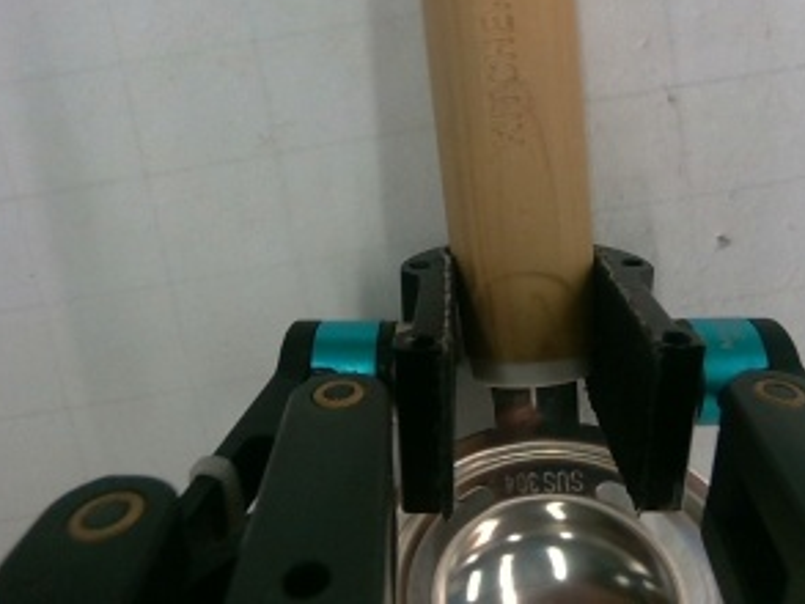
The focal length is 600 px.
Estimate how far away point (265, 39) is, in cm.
10.3
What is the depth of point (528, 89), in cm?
7.7
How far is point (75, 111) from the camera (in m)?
0.10
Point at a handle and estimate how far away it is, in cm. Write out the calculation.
Position in the image: (509, 111)
Edge pixels: (439, 168), (587, 155)
Span in pixels = √((587 − 439)² + (168 − 155)²) = 149 px
True span ≈ 2.0 cm
Depth = focal length × true span / span in pixels = 600 × 2.0 / 149 = 8.1 cm
